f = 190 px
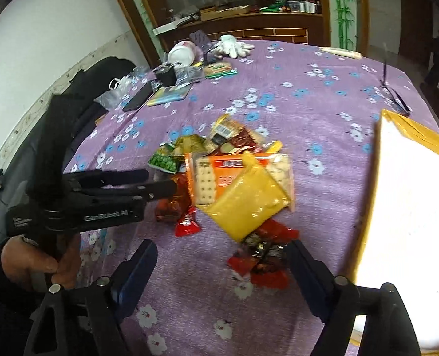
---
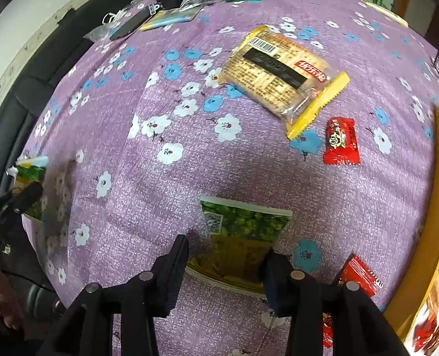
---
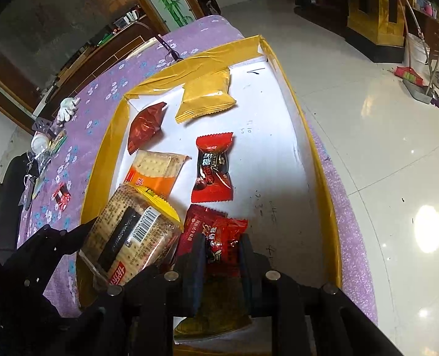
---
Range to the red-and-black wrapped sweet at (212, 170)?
15.6 cm
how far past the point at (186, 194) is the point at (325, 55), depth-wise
109.0 cm
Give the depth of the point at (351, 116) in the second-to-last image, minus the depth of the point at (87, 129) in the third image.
-23.4 cm
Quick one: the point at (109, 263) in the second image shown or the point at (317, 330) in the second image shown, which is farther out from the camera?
the point at (109, 263) in the second image shown
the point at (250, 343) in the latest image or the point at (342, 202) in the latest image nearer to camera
the point at (250, 343) in the latest image
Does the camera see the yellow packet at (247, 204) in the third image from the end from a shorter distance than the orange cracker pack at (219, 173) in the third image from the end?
yes
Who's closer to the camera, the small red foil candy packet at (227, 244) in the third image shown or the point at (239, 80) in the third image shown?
the small red foil candy packet at (227, 244) in the third image shown
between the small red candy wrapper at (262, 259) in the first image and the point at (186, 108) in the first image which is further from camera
the point at (186, 108) in the first image
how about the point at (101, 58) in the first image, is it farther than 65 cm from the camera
yes
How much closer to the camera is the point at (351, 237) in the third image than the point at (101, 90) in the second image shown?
10.5 cm
